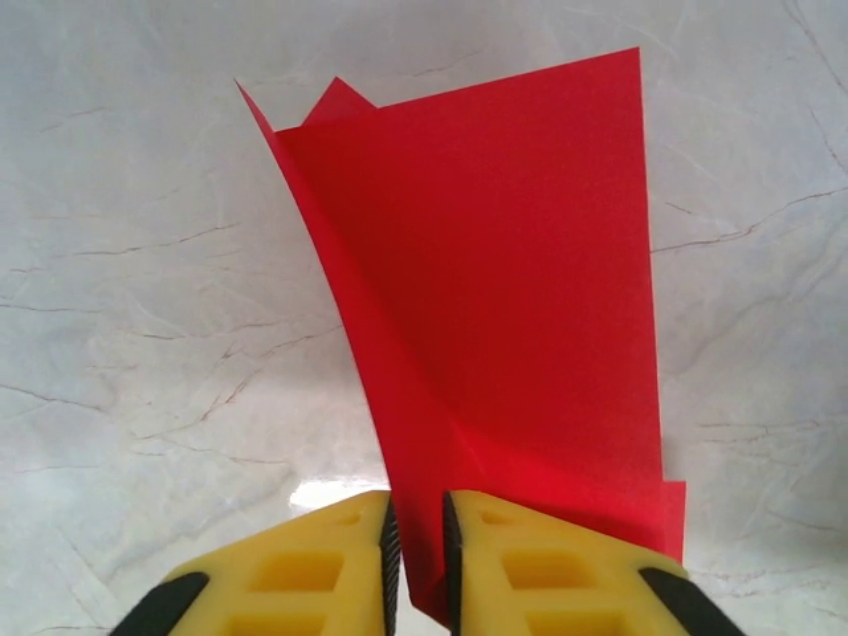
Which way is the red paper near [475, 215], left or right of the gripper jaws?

right

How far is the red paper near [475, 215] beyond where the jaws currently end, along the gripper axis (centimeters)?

5.9

